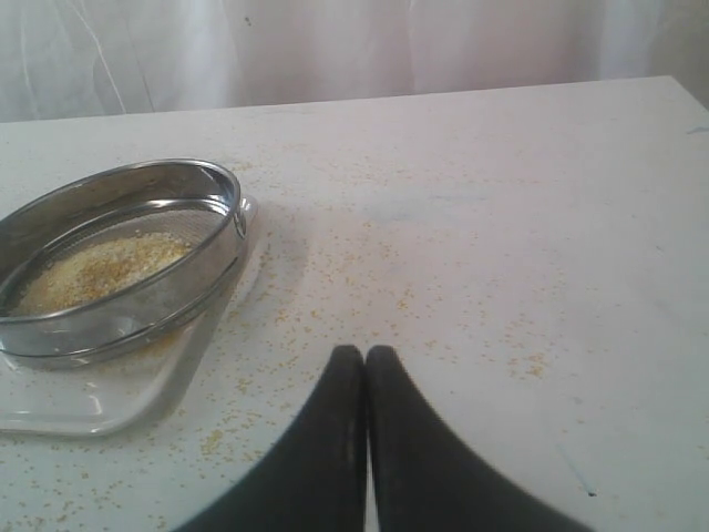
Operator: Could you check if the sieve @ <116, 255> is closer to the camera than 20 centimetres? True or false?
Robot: false
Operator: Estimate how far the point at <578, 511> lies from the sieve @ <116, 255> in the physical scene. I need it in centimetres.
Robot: 35.7
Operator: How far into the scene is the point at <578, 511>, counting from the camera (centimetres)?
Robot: 24.6
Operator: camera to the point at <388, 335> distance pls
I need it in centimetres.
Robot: 35.3
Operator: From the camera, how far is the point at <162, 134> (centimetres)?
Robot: 70.7
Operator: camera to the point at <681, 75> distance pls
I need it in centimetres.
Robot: 68.4
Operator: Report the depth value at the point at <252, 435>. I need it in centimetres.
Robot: 30.3
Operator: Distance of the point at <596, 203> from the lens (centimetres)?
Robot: 44.7
